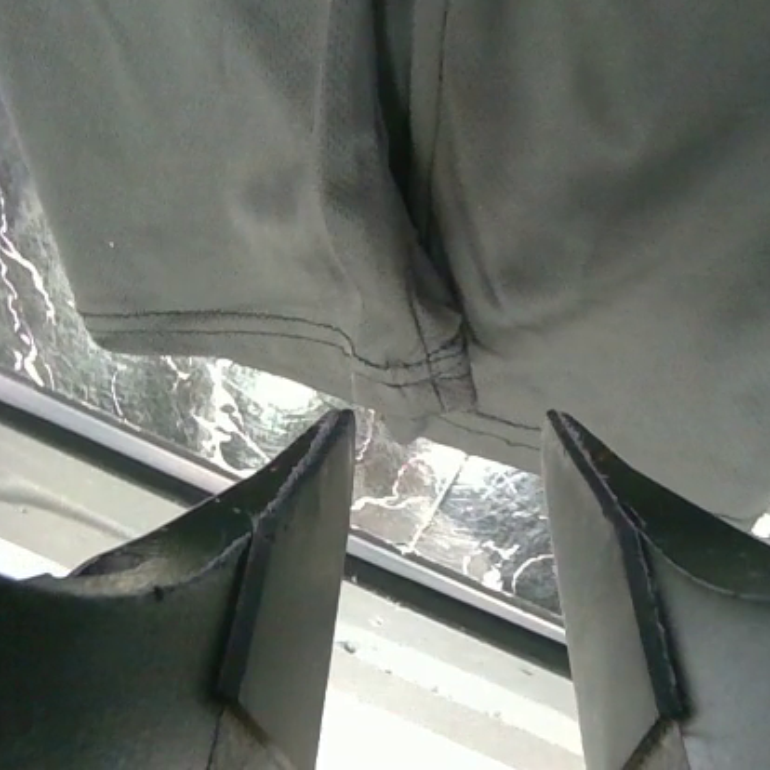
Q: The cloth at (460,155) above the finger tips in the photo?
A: Yes.
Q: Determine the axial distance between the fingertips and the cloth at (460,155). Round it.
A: Around 5 centimeters.
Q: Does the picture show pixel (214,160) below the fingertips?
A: No.
